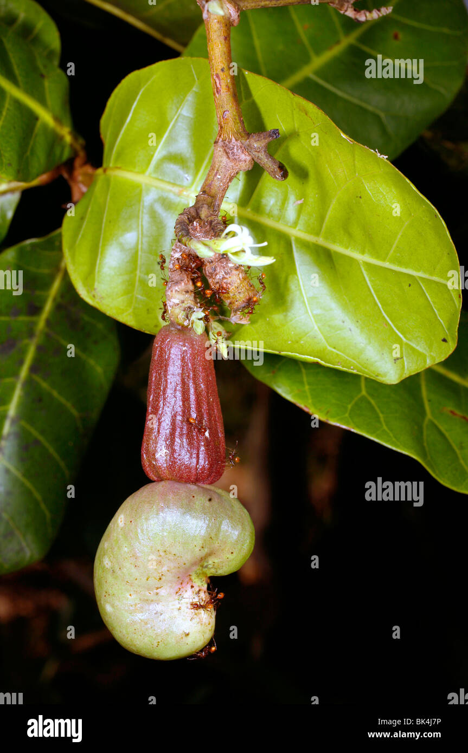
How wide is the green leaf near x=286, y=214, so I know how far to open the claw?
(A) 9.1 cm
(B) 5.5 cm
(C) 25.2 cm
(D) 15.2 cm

(B)

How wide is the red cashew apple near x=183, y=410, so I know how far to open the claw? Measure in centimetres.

1.5 cm

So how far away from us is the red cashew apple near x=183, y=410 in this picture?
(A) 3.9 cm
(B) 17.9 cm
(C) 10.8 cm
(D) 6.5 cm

(B)

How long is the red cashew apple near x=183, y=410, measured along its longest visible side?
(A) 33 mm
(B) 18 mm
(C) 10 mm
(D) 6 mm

(A)

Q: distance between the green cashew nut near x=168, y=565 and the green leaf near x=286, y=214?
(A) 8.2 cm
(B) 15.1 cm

(A)

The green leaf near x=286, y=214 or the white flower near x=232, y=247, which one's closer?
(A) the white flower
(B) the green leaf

(A)

